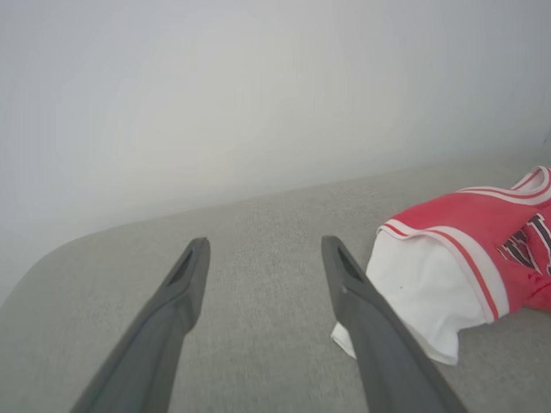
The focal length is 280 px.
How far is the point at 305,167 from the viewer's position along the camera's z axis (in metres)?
0.556

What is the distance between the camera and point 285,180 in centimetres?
56.1

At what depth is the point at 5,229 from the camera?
19.51 inches

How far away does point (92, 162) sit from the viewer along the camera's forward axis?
0.464m

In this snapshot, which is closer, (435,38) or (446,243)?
(446,243)

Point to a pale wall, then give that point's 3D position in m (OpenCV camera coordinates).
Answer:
(190,86), at (-0.131, -0.184, 0.436)

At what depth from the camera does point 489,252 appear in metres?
0.189

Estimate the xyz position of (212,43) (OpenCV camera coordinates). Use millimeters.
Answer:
(-91, -237, 412)

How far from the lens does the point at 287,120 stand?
1.632ft

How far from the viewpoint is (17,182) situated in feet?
1.494

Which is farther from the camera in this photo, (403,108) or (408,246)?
(403,108)

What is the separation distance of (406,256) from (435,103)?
449 millimetres

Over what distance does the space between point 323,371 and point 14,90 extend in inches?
21.03

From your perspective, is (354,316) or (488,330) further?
(488,330)

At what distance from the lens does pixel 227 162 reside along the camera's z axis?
1.690ft

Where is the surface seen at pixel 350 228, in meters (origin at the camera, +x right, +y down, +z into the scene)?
(0.080, 0.023, 0.303)

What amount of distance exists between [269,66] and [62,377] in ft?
1.499

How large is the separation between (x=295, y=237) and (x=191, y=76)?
0.302 metres
